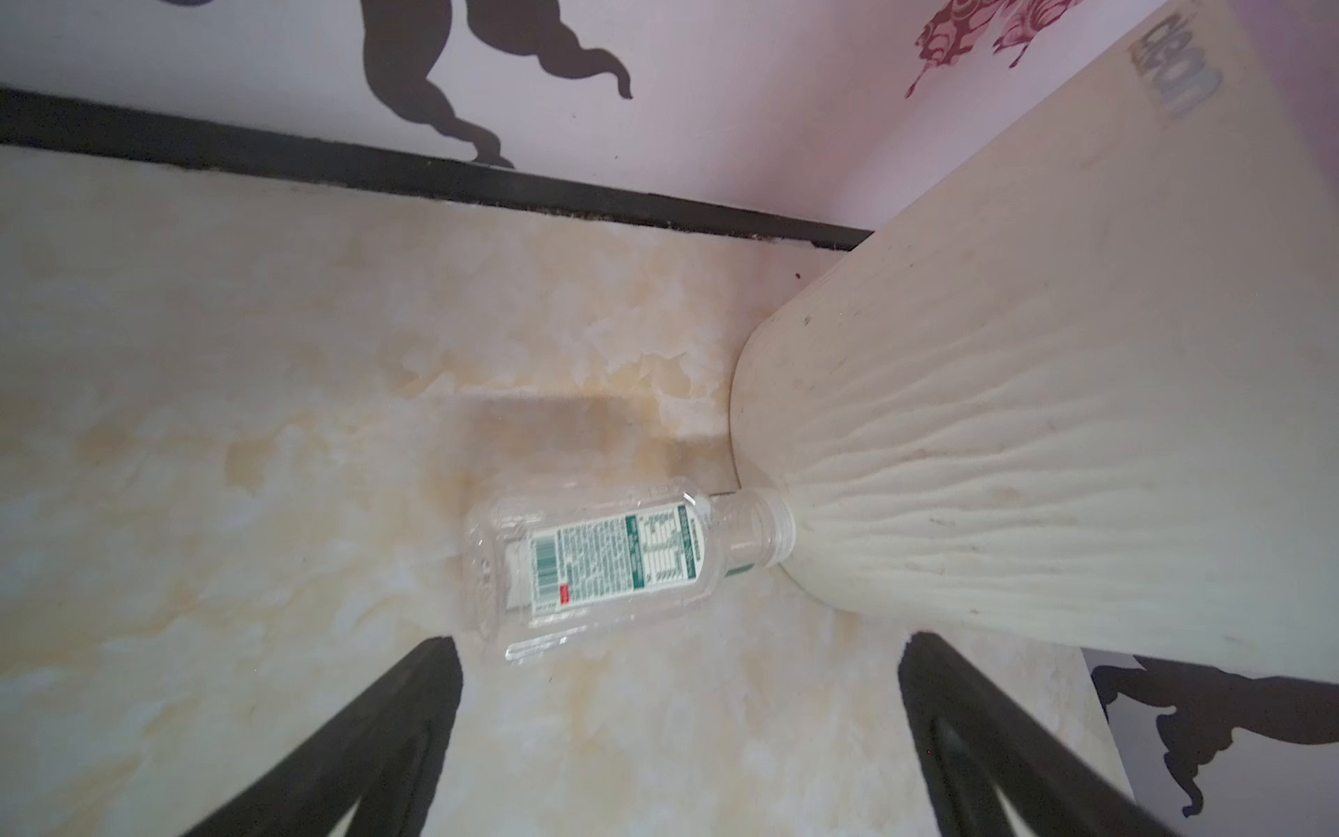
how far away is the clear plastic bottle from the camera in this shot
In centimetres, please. The camera sees the clear plastic bottle at a depth of 16.6cm.
